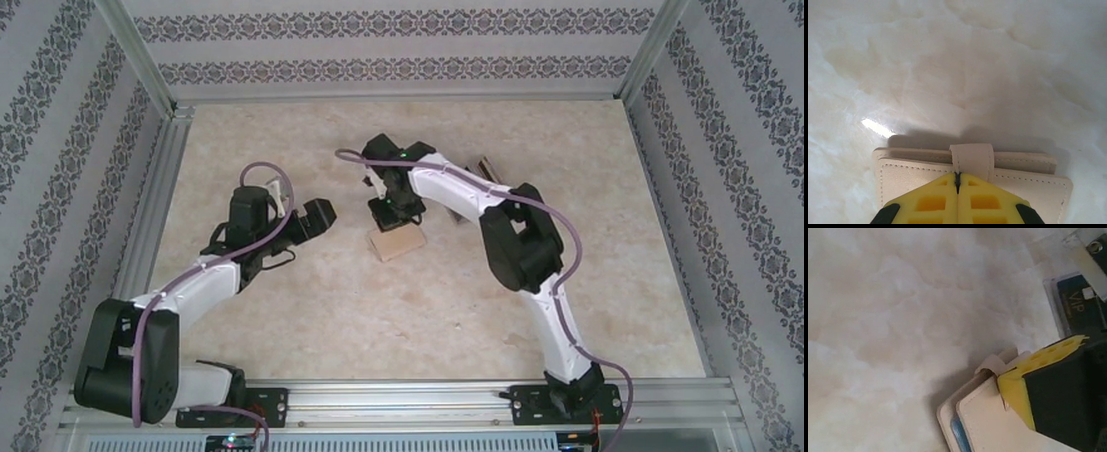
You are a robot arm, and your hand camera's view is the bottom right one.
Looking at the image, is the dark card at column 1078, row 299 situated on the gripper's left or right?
Right

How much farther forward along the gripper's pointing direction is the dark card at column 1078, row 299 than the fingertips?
24.9 cm

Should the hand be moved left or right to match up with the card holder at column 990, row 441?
Right

